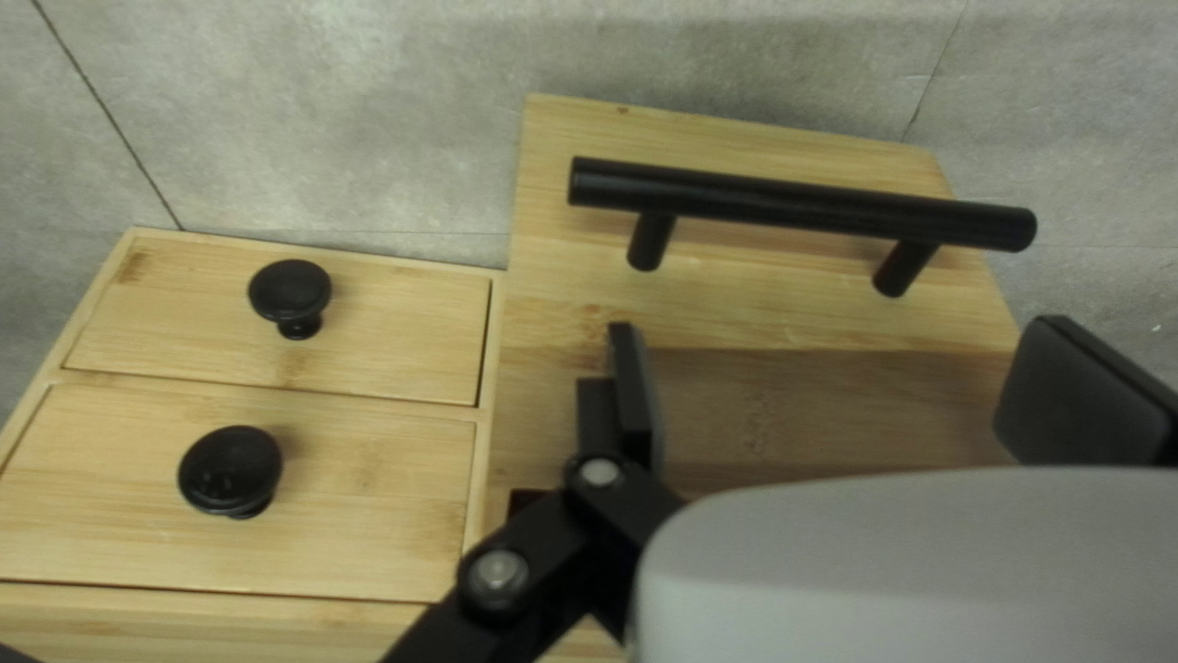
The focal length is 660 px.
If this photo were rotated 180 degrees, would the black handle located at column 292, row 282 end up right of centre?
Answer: Yes.
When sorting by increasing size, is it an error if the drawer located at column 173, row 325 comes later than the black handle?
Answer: No.
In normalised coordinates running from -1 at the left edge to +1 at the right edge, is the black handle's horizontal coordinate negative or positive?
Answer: Negative.
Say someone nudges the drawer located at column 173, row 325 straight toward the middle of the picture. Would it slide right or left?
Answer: Right.
